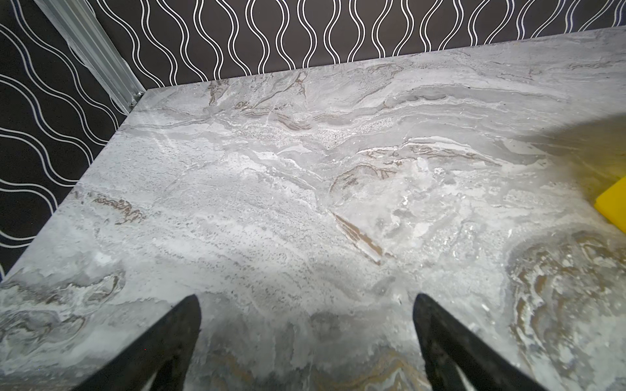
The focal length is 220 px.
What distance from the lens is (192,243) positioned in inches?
7.09

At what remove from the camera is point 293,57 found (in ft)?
1.28

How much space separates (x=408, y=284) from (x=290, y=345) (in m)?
0.08

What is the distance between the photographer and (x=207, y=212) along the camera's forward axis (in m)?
0.20

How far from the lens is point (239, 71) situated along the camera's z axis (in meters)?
0.40

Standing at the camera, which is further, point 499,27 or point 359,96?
point 499,27

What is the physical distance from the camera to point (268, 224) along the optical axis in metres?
0.18

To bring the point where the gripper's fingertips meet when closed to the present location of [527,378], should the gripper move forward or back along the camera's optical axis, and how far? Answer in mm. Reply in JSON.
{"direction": "back", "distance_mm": 38}

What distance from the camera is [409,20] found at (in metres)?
0.36

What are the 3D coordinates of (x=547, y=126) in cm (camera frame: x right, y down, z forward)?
(24.6, -5.9, 22.6)

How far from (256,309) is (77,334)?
121mm

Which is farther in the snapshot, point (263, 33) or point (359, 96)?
point (263, 33)

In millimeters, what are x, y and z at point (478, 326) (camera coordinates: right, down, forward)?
(99, 77, 129)

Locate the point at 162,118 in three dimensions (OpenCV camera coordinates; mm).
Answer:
(-204, -89, 304)

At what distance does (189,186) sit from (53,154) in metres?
0.22

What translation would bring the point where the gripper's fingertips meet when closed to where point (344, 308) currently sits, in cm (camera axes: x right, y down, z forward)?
(2.4, 2.2, 4.7)

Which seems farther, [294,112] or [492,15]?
[492,15]

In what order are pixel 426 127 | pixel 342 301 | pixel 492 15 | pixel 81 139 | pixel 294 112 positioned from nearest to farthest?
pixel 342 301 → pixel 426 127 → pixel 294 112 → pixel 81 139 → pixel 492 15

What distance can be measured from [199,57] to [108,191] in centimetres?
26.2

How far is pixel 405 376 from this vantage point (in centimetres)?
11.8

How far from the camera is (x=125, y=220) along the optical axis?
201 millimetres

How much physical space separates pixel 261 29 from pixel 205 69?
12.2 centimetres

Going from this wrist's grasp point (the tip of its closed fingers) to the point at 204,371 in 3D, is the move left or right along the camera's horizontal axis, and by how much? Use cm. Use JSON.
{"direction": "left", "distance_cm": 6.0}

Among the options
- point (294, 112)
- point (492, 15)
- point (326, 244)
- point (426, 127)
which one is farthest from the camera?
point (492, 15)

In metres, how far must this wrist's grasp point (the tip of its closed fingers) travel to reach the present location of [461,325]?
0.06

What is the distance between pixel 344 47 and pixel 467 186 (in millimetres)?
309

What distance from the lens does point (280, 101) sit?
11.97 inches
